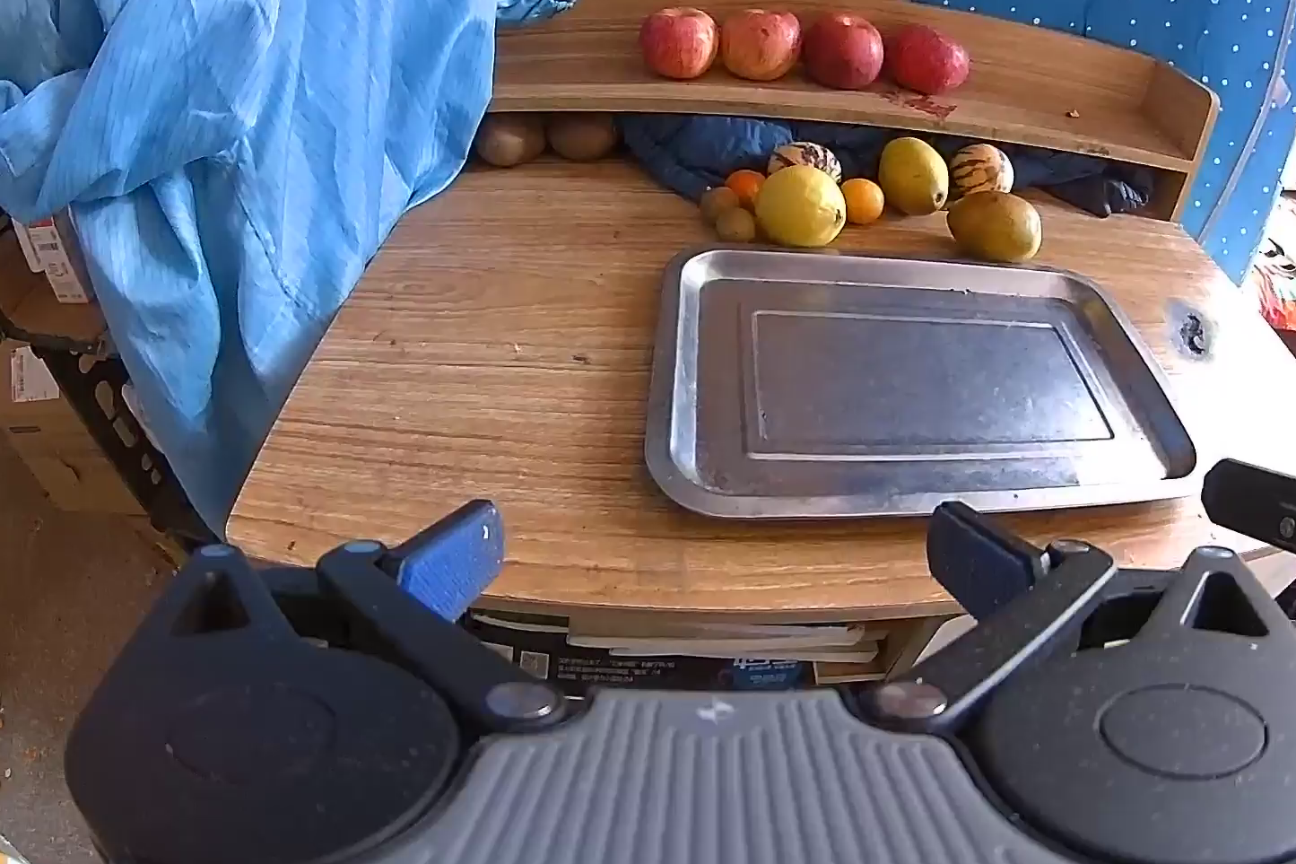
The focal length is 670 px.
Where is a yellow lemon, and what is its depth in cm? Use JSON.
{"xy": [799, 205], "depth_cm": 41.0}
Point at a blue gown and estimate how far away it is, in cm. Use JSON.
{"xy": [261, 82], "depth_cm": 26.5}
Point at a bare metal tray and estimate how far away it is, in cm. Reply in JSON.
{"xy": [682, 353], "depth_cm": 34.6}
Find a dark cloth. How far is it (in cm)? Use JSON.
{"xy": [710, 146], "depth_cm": 48.3}
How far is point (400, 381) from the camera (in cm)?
32.4
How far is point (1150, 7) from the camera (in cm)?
49.8
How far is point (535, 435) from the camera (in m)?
0.305
